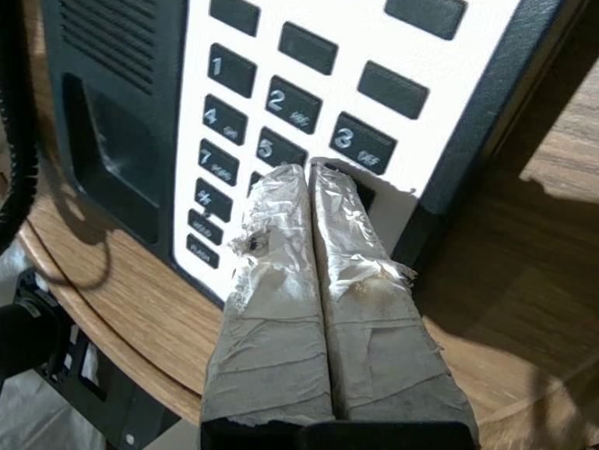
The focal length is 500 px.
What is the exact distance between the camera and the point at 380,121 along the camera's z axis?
0.368 feet

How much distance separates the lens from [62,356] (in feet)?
2.075

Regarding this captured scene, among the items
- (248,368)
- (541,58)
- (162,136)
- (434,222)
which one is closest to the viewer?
(248,368)

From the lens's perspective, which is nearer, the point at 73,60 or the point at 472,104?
the point at 472,104

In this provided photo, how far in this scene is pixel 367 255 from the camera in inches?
3.77

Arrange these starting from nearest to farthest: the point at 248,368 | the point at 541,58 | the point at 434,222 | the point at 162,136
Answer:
the point at 248,368 → the point at 541,58 → the point at 434,222 → the point at 162,136

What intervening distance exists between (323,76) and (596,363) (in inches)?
4.51

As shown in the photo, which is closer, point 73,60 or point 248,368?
point 248,368

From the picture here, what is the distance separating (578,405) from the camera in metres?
0.155

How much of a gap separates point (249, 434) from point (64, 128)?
159 mm

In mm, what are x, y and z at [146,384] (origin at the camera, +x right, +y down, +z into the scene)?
(-91, 94, 293)

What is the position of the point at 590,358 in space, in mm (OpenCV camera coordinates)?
(84, 38, 150)

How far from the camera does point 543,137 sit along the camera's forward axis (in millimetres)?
134

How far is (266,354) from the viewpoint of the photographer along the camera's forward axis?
0.077m

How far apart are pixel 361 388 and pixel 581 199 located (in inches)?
3.68

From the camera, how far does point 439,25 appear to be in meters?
0.098

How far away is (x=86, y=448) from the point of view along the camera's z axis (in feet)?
3.580

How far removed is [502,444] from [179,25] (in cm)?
16.5

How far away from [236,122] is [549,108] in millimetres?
81

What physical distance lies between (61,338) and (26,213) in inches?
16.13

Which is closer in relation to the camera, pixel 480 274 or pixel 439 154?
pixel 439 154

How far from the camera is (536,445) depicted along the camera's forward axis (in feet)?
0.542

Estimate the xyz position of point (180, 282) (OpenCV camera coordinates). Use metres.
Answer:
(-0.059, 0.028, 0.245)
